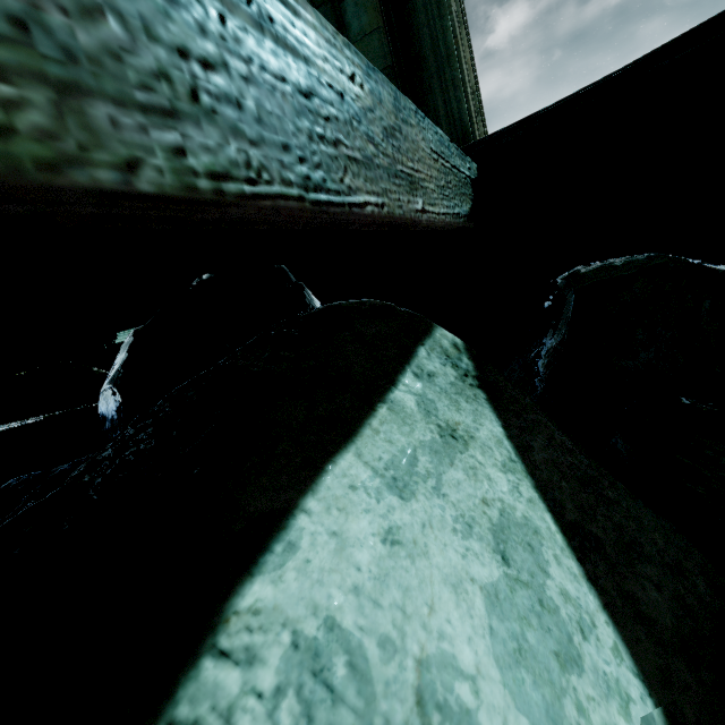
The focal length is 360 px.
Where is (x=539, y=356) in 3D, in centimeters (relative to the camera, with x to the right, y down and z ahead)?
(159, -6, 325)

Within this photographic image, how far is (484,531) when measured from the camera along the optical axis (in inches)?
47.4

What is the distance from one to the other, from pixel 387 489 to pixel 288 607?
1.54 ft

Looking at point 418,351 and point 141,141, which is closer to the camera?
point 141,141

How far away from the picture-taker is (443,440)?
4.93 feet

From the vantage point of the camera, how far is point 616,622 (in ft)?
3.72

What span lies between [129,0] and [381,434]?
1261 mm

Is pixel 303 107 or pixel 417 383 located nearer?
pixel 303 107

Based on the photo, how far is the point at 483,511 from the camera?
1276mm

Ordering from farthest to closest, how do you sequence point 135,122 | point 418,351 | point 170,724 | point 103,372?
point 103,372
point 418,351
point 170,724
point 135,122

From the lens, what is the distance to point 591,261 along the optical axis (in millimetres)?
4352

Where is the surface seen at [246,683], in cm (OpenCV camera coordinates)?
(-23, 63, 71)

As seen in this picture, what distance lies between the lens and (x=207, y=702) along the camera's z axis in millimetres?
688

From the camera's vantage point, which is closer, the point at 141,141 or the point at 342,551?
the point at 141,141

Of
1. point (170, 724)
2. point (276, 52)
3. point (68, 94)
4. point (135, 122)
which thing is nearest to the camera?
point (68, 94)

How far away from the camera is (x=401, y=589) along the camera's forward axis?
36.7 inches

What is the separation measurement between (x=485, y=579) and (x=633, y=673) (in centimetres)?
48

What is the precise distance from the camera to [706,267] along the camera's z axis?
2.48 meters

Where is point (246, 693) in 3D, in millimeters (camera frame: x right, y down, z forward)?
(-223, 637, 697)

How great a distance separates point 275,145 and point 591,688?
1.54m

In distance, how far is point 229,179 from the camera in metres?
0.65

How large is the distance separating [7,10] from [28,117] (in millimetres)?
117

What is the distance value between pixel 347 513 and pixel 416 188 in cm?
140
